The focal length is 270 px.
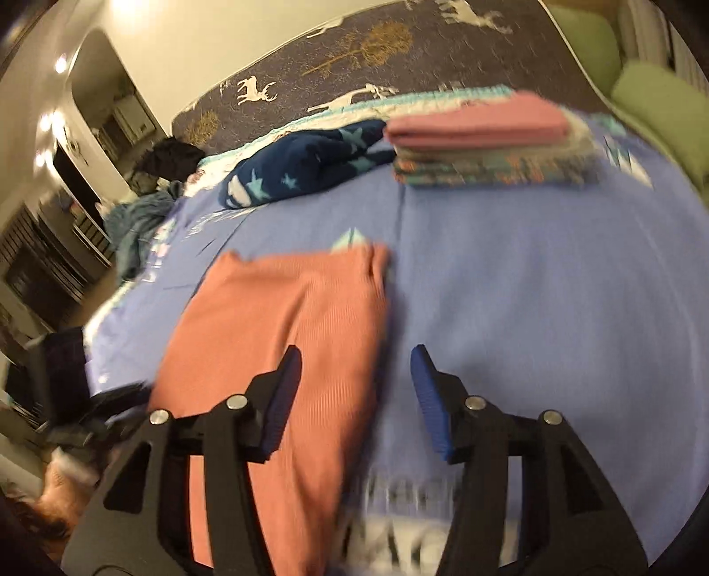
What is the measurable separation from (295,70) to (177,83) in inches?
37.44

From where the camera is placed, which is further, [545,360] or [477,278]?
[477,278]

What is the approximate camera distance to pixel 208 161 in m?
1.018

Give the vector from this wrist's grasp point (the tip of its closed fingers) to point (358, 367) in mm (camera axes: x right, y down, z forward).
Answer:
(0, 12, 21)

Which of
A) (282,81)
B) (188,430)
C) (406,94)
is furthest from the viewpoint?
(282,81)

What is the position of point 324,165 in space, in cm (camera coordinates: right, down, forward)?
(-4.1, -15.2, 33.1)

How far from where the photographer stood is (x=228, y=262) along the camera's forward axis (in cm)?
25.0

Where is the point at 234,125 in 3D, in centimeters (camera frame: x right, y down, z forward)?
(-56.3, -72.5, 102.6)

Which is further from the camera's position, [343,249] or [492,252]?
[343,249]

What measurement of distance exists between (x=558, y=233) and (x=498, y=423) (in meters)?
0.183

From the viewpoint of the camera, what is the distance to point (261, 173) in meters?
0.374

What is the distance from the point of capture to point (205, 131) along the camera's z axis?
1099 mm

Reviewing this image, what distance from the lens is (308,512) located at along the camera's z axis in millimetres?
100

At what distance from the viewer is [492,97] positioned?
1.782 feet

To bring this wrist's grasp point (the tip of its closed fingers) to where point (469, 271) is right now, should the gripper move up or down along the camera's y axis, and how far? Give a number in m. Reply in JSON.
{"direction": "up", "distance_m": 0.044}

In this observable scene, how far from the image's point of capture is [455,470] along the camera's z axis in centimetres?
10.7

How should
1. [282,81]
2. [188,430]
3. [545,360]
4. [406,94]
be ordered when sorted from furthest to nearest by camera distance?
[282,81]
[406,94]
[545,360]
[188,430]

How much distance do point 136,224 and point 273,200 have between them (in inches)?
31.86

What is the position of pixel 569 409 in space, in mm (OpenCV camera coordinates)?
(115, 69, 101)

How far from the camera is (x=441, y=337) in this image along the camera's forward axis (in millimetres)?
159

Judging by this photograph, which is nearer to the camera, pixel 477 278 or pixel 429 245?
pixel 477 278

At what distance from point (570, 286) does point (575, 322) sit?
2.9 cm

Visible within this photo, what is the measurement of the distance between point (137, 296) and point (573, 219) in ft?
3.401

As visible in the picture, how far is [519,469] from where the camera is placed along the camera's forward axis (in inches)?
3.67

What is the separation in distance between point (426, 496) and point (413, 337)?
0.097 m

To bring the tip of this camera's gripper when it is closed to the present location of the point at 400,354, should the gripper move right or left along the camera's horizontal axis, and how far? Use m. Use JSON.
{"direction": "right", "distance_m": 0.026}

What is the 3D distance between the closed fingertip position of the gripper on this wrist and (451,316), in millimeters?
72
